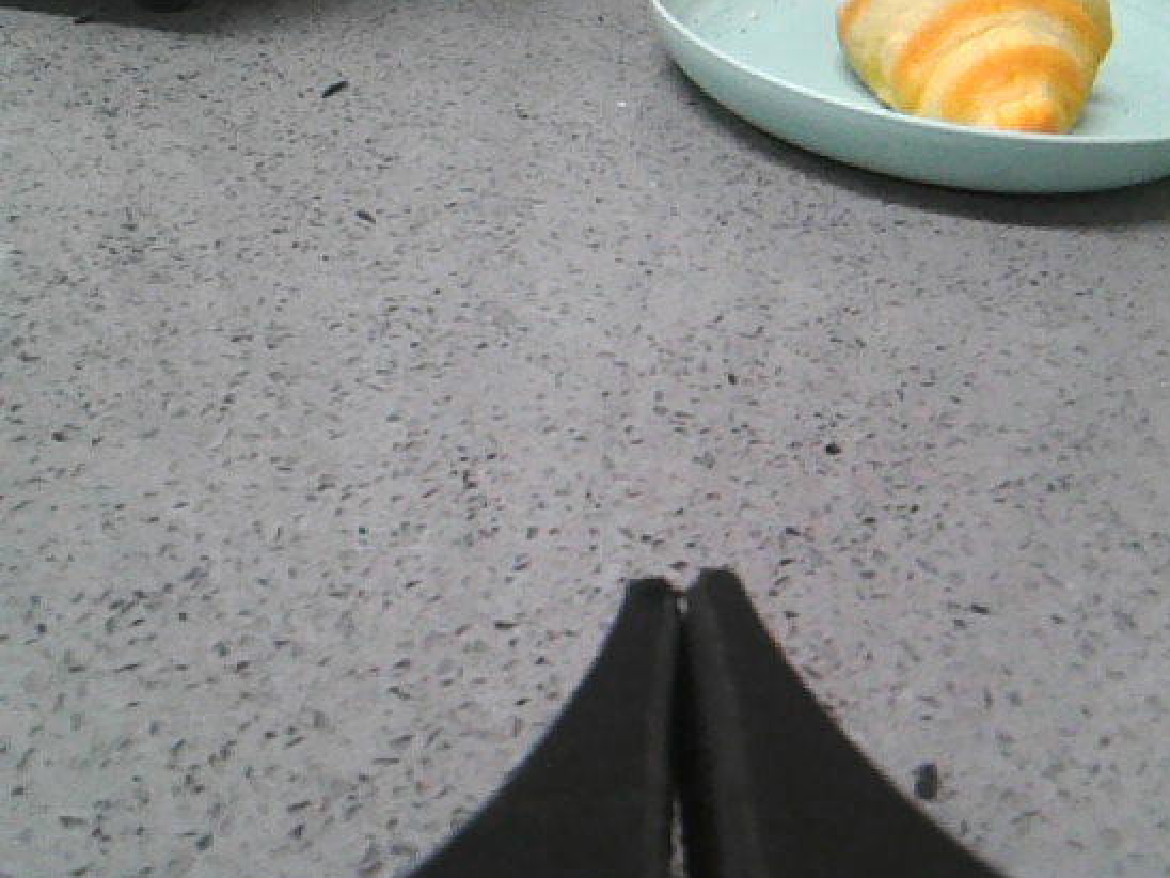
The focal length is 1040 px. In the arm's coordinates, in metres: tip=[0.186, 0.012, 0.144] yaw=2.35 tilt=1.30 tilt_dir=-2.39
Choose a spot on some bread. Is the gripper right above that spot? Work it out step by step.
Bread: pixel (978, 26)
Spot straight below the gripper: (680, 837)
Gap right in the picture ≈ 0.086 m
Gap up in the picture ≈ 0.216 m
Picture right, in the arm's axes = (cos(yaw), sin(yaw)) = (cos(2.35), sin(2.35)) = (-0.703, 0.711)
Picture up, in the arm's axes = (-sin(yaw), cos(yaw)) = (-0.711, -0.703)
Move = gap right × picture right + gap up × picture up = 0.086 × (-0.703, 0.711) + 0.216 × (-0.711, -0.703) = (-0.214, -0.091) m
New position = tip + move = (0.186, 0.012) + (-0.214, -0.091) = (-0.028, -0.079) m
Distance to move = √((-0.214)² + (-0.091)²) = 0.233 m
Lined up (within 0.02 m)? 0.233 ≥ 0.02, so no
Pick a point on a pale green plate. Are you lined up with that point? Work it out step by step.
Pale green plate: pixel (748, 39)
Spot straight below the gripper: (680, 837)
Gap right in the picture ≈ 0.028 m
Gap up in the picture ≈ 0.284 m
Picture right, in the arm's axes = (cos(yaw), sin(yaw)) = (cos(2.35), sin(2.35)) = (-0.703, 0.711)
Picture up, in the arm's axes = (-sin(yaw), cos(yaw)) = (-0.711, -0.703)
Move = gap right × picture right + gap up × picture up = 0.028 × (-0.703, 0.711) + 0.284 × (-0.711, -0.703) = (-0.222, -0.180) m
New position = tip + move = (0.186, 0.012) + (-0.222, -0.180) = (-0.036, -0.168) m
Distance to move = √((-0.222)² + (-0.180)²) = 0.286 m
Lined up (within 0.02 m)? 0.286 ≥ 0.02, so no
